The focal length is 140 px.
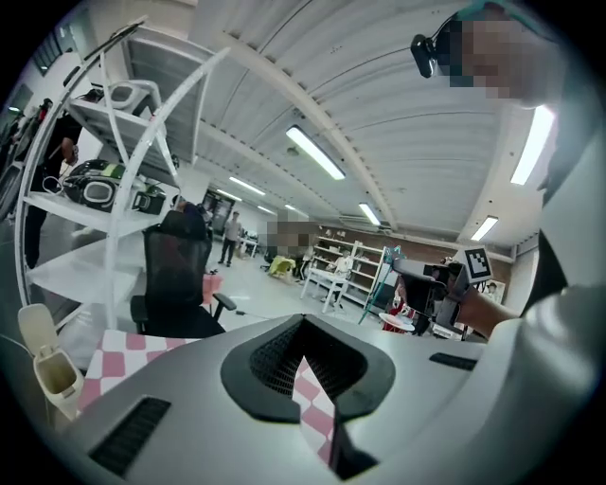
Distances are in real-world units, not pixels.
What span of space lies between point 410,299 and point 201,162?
5841 mm

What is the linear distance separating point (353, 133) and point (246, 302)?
3.10 m

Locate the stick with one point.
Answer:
[369,301]

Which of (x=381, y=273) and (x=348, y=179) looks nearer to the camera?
(x=348, y=179)

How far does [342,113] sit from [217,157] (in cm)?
386.5

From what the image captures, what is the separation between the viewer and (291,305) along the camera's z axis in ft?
8.88

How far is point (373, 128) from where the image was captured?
1.44 m

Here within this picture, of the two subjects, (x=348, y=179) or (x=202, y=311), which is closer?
(x=202, y=311)

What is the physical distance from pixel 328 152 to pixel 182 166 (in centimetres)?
502.4

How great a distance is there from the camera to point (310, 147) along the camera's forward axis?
5.896ft

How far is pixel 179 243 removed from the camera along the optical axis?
0.85 metres

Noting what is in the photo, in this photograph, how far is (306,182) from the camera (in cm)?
371.3

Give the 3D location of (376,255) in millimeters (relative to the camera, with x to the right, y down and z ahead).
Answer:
(2368, 382, 4250)

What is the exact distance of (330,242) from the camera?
202.73 inches

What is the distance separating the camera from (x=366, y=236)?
4.67m

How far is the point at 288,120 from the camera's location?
178.5 cm

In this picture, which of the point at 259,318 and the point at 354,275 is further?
the point at 354,275

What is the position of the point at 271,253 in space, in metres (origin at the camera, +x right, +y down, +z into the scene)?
(-1.104, 0.361, 5.034)
